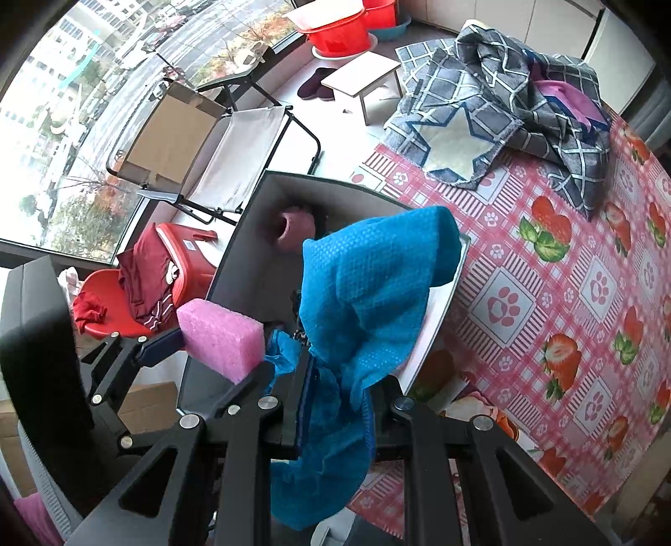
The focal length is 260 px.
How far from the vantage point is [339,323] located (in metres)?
0.084

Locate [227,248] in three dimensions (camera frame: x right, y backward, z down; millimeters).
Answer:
(-105, -229, -36)

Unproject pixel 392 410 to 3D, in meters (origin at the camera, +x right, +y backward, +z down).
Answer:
(0.017, -0.073, 0.038)

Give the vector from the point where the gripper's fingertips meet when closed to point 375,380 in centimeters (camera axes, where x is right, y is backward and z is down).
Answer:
(1.2, 4.5, -0.4)

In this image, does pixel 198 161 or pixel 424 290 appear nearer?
pixel 424 290

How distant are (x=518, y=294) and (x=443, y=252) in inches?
10.04

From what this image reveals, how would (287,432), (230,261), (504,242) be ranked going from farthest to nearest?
(504,242), (230,261), (287,432)

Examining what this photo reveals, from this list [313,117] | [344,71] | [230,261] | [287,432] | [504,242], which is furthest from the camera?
[313,117]

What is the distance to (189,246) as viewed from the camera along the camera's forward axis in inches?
28.63

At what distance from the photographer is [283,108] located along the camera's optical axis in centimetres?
67.7

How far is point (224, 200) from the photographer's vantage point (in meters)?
0.695

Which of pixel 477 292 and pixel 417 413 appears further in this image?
pixel 477 292

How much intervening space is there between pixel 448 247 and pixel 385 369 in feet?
0.148

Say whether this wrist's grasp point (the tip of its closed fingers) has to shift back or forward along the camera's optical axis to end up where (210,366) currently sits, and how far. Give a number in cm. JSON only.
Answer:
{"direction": "forward", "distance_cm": 2.9}

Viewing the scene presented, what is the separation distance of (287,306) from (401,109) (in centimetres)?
31.1

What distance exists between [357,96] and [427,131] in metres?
0.694

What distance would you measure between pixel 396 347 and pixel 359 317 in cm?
1.6

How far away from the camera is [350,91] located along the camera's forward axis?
2.378ft

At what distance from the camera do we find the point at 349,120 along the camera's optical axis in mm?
917

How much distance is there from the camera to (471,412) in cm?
19.8

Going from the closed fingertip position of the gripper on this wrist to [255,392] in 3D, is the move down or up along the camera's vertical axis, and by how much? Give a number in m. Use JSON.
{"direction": "down", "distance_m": 0.023}

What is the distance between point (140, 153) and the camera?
0.577 m

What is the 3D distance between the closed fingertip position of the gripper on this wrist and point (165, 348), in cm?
12.5

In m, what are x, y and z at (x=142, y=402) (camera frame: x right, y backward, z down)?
(-0.848, -0.797, 0.497)

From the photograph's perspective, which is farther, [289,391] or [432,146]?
[432,146]

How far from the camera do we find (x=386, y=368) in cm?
8.3

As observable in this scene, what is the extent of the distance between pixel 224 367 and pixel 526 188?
38.4 cm
